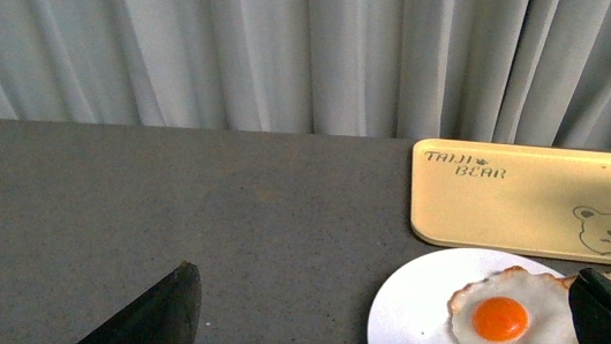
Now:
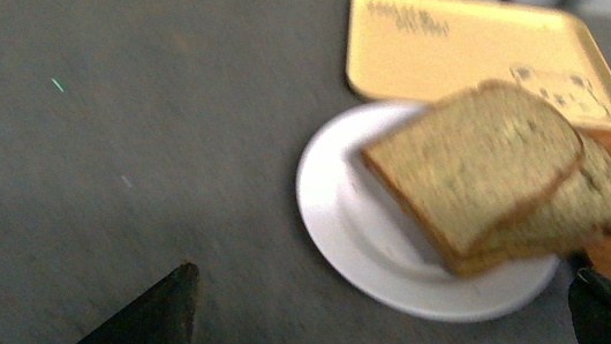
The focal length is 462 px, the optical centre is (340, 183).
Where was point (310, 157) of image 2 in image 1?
[379, 302]
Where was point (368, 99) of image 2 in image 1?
[433, 245]
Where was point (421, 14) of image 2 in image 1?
[479, 162]
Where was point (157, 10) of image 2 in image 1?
[241, 167]
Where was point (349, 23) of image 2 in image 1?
[411, 173]
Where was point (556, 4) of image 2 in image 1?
out of view
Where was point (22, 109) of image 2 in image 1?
[123, 256]
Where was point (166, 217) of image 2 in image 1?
out of view
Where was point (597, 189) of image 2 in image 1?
out of view
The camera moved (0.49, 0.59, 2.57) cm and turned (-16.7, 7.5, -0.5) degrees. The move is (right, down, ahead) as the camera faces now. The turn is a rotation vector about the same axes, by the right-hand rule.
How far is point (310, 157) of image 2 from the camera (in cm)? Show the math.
Match in image 1: (379, 302)
Lens distortion: small
With the camera's turn undone = (379, 302) rotated by (16.7, -7.5, 0.5) degrees = (317, 165)
Parallax in y = 165 − 157 = 8 px, too small to triangulate
Estimated depth ≈ 36.5 cm
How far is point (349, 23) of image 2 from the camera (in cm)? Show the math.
Match in image 1: (411, 173)
Lens distortion: small
With the camera's turn undone = (411, 173) rotated by (16.7, -7.5, 0.5) degrees = (352, 35)
Parallax in y = 35 − 23 = 12 px
Pixels from centre = 35 − 183 = -148 px
Depth = (focal length × move down − pixels from centre × move ahead) ÷ parallax = (462 × 0.59 − (-148) × 2.57) ÷ 12 = (272.58 − (-380.36)) ÷ 12 = 652.94 ÷ 12 = 54.4 cm
